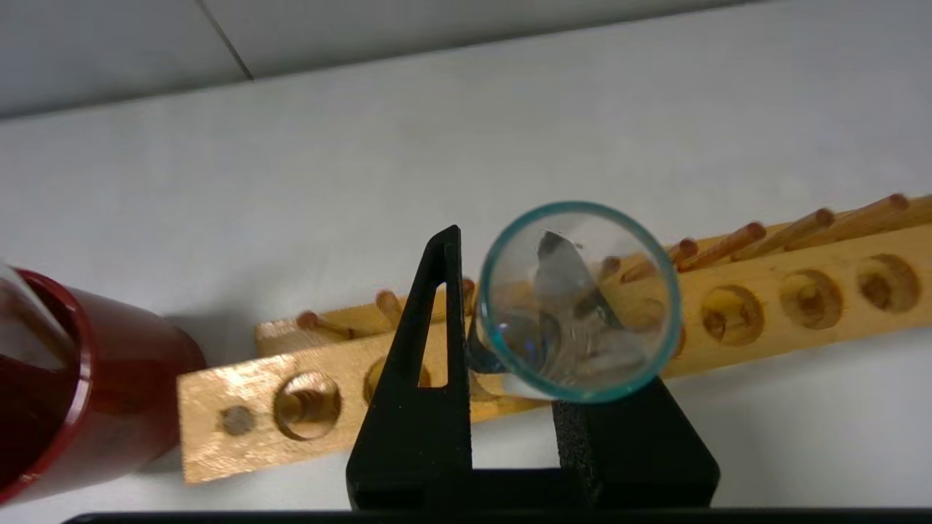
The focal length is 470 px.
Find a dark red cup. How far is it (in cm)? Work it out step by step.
Location: (89, 413)
Opposite edges: (73, 489), (115, 301)
Size in pixels = sqrt((115 - 73)^2 + (489 - 301)^2) = 193 px
Physical size: about 6.9 cm
Depth = focal length * physical size / size in pixels = 470 * 6.9 / 193 = 16.8 cm
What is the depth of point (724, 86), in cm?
28.9
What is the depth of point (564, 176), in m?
0.271
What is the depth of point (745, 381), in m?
0.240
